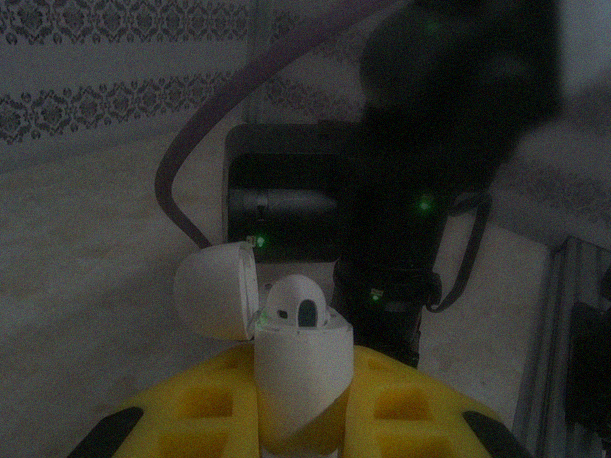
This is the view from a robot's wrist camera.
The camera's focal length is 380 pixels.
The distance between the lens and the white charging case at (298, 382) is 67 mm.
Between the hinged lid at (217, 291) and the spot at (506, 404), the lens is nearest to the hinged lid at (217, 291).
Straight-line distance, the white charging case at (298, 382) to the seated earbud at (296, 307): 14 mm.
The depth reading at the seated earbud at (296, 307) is 73 mm.
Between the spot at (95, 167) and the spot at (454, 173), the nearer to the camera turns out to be the spot at (454, 173).
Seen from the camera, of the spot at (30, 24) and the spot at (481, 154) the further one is the spot at (30, 24).
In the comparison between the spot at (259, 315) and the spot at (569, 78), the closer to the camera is the spot at (259, 315).
